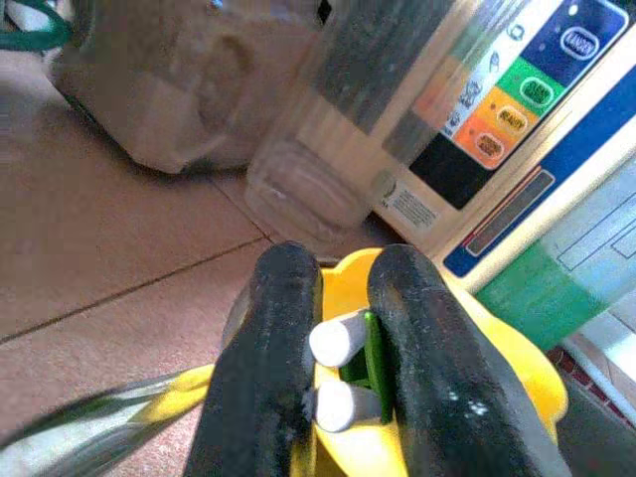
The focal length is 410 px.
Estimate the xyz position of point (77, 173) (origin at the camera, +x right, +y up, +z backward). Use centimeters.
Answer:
(-12.6, 3.3, -20.5)

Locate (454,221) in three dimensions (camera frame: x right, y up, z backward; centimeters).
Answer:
(9.2, 1.1, -27.3)

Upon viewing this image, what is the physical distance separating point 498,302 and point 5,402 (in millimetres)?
264

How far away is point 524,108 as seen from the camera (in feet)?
0.773

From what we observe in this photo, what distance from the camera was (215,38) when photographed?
181 mm

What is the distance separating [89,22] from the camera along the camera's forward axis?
198 millimetres

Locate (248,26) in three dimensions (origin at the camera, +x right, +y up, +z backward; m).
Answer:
(-0.033, 0.098, -0.185)

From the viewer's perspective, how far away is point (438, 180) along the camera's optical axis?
271 mm

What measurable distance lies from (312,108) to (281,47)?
0.048 meters

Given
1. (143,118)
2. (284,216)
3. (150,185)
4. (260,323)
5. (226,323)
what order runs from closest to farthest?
(260,323) < (226,323) < (143,118) < (150,185) < (284,216)

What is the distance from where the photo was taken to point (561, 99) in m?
0.226

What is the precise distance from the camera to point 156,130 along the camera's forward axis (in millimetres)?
206

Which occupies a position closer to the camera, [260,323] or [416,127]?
[260,323]

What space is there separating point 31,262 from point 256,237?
0.117 metres

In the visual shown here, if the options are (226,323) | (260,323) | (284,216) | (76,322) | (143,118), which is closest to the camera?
(260,323)

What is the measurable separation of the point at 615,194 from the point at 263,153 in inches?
8.23

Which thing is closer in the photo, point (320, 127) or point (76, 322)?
point (76, 322)

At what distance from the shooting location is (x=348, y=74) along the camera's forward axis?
229 mm

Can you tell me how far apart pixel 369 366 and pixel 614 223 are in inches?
8.77

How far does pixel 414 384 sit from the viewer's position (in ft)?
0.200

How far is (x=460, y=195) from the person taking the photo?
0.875ft

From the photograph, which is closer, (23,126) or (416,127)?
(23,126)
